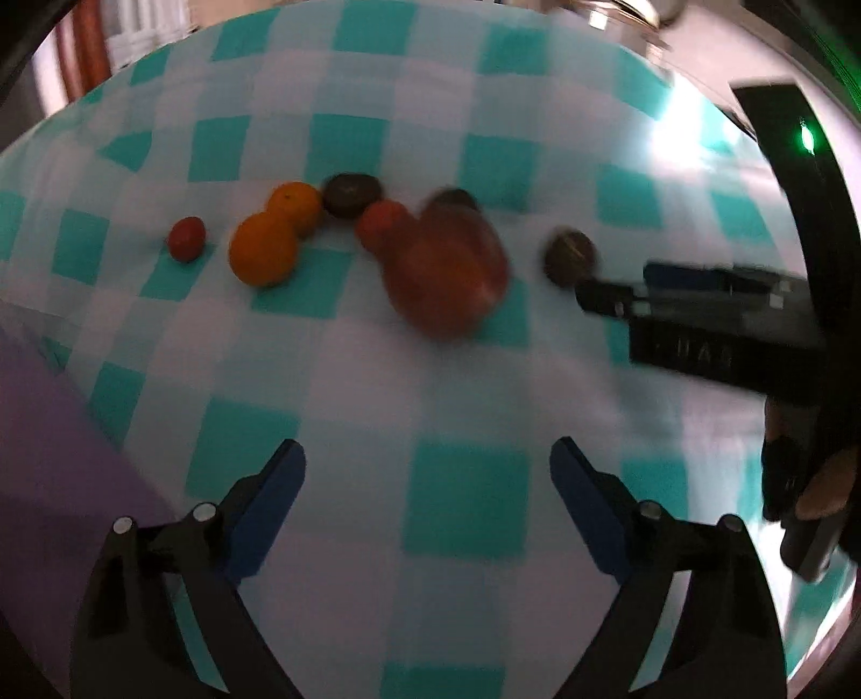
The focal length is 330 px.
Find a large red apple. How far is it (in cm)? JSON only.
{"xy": [446, 268], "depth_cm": 13.3}
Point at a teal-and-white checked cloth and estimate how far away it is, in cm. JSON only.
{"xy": [376, 387], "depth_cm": 14.8}
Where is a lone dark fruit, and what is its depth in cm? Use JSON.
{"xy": [569, 257], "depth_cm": 18.6}
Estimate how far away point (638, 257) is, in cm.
18.3
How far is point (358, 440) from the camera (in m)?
0.136
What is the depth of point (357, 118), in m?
0.179
